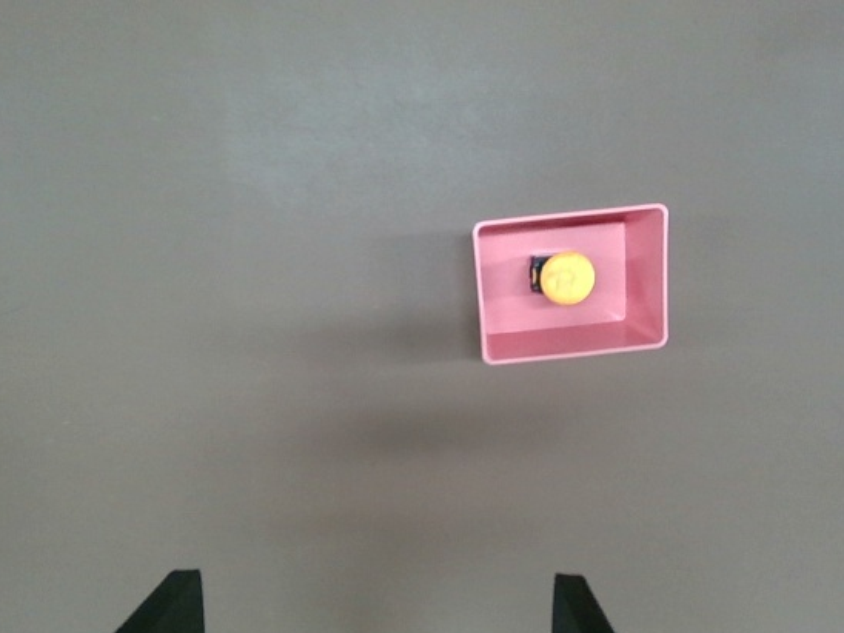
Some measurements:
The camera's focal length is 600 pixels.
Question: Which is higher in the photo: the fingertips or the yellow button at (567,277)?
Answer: the yellow button at (567,277)

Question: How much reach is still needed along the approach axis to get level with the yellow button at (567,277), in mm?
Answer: 282 mm

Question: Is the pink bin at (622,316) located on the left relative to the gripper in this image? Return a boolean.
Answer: false

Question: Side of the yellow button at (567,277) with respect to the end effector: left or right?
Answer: right

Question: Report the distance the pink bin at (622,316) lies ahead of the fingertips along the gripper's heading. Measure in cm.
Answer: 36.8 cm

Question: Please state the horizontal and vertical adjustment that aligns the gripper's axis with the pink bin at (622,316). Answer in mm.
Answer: right 190 mm and up 66 mm

